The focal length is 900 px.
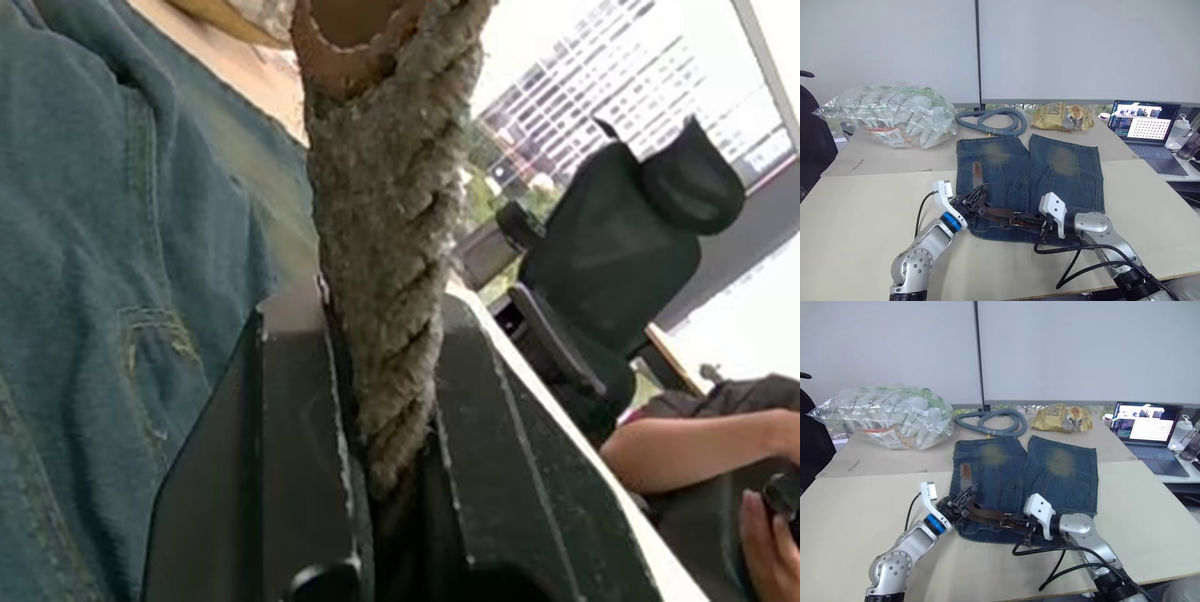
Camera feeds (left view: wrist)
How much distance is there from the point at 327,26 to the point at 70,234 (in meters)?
0.212

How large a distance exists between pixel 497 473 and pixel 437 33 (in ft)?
0.099

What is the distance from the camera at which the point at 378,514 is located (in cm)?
6.6

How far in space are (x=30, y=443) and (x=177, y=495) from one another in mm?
150

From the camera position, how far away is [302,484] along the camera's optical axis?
0.061 meters

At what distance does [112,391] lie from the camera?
0.759 ft

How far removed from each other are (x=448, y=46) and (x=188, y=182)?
29.6 cm

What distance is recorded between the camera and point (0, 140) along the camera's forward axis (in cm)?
25.6

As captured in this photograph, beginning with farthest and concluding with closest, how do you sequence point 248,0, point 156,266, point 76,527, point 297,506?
point 248,0
point 156,266
point 76,527
point 297,506

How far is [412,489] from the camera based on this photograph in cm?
6.7

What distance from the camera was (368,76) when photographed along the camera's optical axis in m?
0.065

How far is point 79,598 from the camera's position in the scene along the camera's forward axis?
7.14 inches

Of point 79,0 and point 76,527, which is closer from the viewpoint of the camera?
point 76,527

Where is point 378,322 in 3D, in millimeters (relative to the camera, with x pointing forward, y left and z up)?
(66, 2, -2)

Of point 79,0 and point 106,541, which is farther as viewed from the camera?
point 79,0

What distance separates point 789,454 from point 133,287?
0.940m

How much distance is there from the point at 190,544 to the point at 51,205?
0.224 metres

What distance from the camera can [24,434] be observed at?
0.645 feet

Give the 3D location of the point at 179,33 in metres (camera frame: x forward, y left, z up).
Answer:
(0.497, 0.126, 0.152)

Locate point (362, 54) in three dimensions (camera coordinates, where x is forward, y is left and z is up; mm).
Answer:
(65, 3, 18)

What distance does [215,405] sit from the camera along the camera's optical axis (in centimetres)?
6.9

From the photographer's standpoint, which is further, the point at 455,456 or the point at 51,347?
the point at 51,347

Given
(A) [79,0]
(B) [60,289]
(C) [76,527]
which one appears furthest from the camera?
(A) [79,0]
